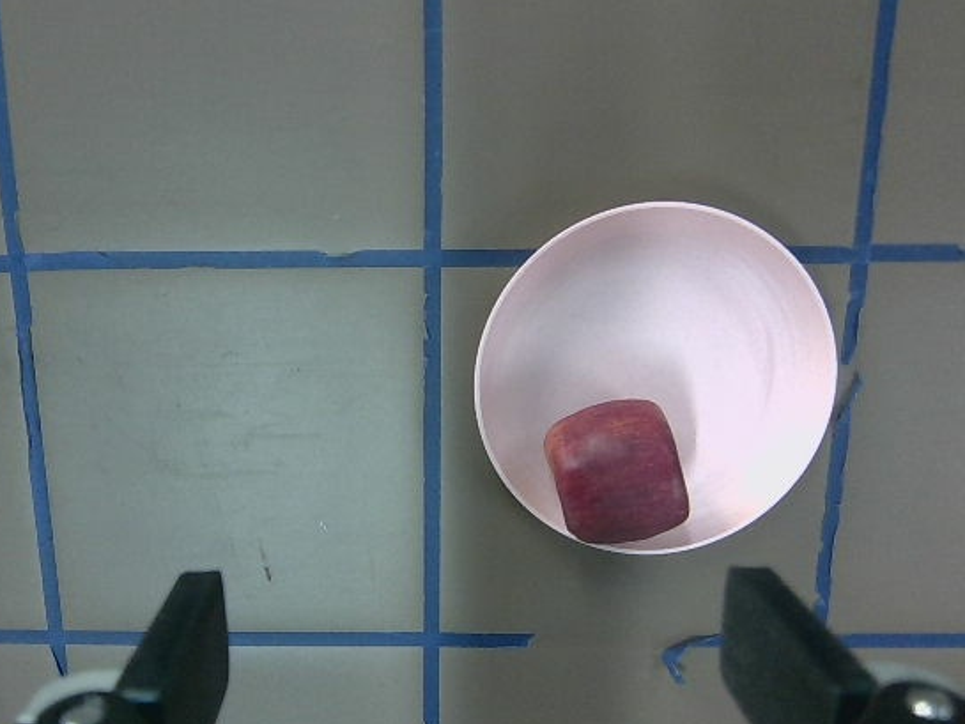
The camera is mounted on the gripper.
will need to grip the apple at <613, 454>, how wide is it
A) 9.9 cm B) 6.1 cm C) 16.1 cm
B)
